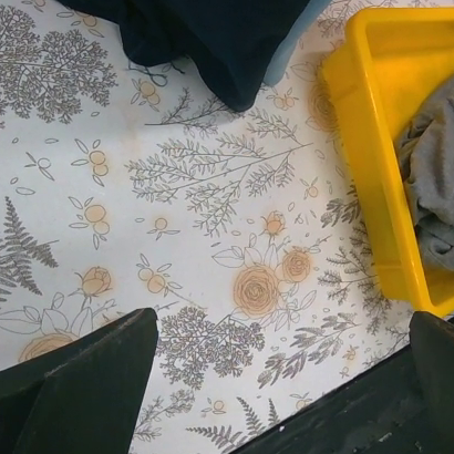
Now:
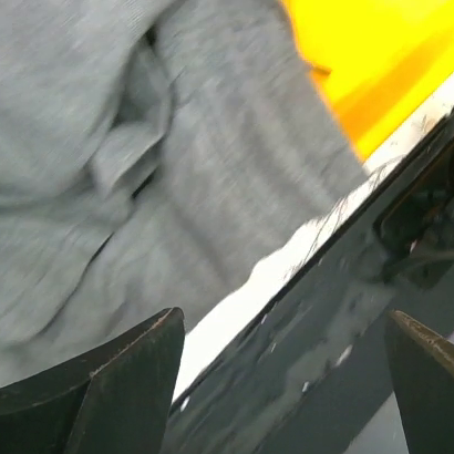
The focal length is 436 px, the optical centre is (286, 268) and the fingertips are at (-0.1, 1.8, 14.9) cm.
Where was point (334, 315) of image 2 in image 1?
[387, 405]
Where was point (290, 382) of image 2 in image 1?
[346, 444]
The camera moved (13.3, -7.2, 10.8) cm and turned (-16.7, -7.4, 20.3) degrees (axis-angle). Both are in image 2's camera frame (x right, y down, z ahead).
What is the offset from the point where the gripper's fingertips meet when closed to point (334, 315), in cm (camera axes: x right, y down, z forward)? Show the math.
Match in image 1: (387, 405)
Lens distortion: small
Corrected for the turn = (387, 405) rotated by (16.7, 7.4, -20.3) degrees = (463, 226)
Parallax in x = 463 - 334 = 129 px
Pixels from centre = 463 - 286 = 177 px
Depth = (focal length × move right - pixels from centre × move ahead) / parallax = (436 × 13.3 - 177 × 10.8) / 129 = (5798.8 - 1911.6) / 129 = 3887.2 / 129 = 30.1 cm
Right of the camera = (x - centre x) × depth / focal length = (334 - 286) × 30.1 / 436 = 3.3 cm
Down from the camera = (y - centre y) × depth / focal length = (315 - 268) × 30.1 / 436 = 3.2 cm
Offset = (right, down, depth) - fingertips = (3.3, 3.2, 30.1) - (-0.1, 1.8, 14.9) = (3.4, 1.4, 15.2) cm
Is that point where the fingertips would close? no
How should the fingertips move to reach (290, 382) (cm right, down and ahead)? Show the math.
Match in image 1: (346, 444)
Lens distortion: small
Corrected for the turn = (346, 444) rotated by (16.7, 7.4, -20.3) degrees = (433, 274)
Parallax in x = 433 - 290 = 143 px
Pixels from centre = 433 - 286 = 147 px
Depth = (focal length × move right - pixels from centre × move ahead) / parallax = (436 × 13.3 - 147 × 10.8) / 143 = (5798.8 - 1587.6) / 143 = 4211.2 / 143 = 29.4 cm
Right of the camera = (x - centre x) × depth / focal length = (290 - 286) × 29.4 / 436 = 0.3 cm
Down from the camera = (y - centre y) × depth / focal length = (382 - 268) × 29.4 / 436 = 7.7 cm
Offset = (right, down, depth) - fingertips = (0.3, 7.7, 29.4) - (-0.1, 1.8, 14.9) = (0.4, 5.9, 14.5) cm
Is that point where the fingertips would close? no
